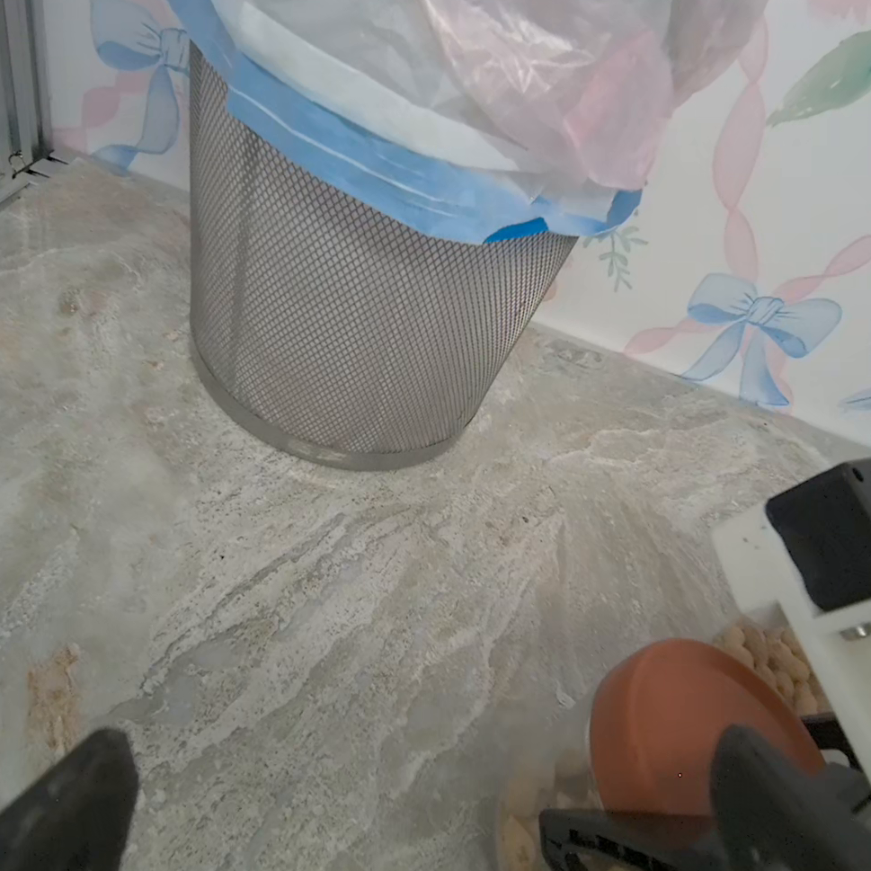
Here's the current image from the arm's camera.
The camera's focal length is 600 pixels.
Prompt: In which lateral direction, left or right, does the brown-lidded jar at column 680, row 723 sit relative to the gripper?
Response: right

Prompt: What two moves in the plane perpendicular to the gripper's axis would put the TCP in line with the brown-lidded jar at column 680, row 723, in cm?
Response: right: 8.6 / down: 9.2

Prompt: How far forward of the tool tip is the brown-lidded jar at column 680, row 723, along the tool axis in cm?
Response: 7.4

